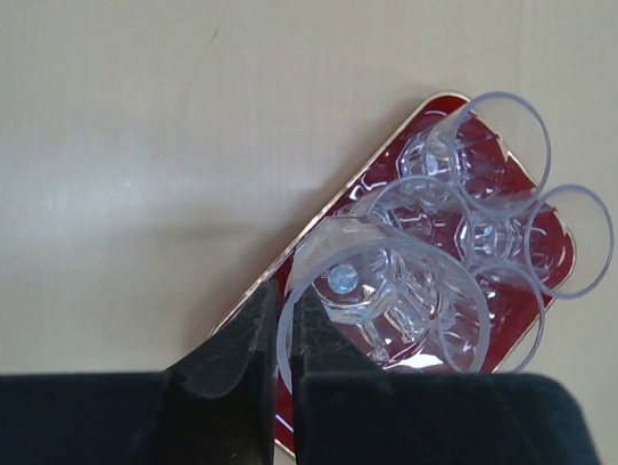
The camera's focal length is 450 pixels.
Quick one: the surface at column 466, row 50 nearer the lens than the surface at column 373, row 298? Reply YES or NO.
NO.

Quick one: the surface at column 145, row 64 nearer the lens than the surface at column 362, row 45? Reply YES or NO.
YES.

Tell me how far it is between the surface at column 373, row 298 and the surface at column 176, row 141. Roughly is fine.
Roughly 5 inches in a straight line.

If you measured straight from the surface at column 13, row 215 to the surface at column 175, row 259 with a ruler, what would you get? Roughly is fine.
The distance is about 3 inches.

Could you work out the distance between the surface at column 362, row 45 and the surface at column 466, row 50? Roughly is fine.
It's about 3 inches.

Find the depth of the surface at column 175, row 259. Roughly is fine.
About 10 inches.

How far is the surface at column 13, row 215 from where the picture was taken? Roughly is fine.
Roughly 9 inches from the viewpoint.

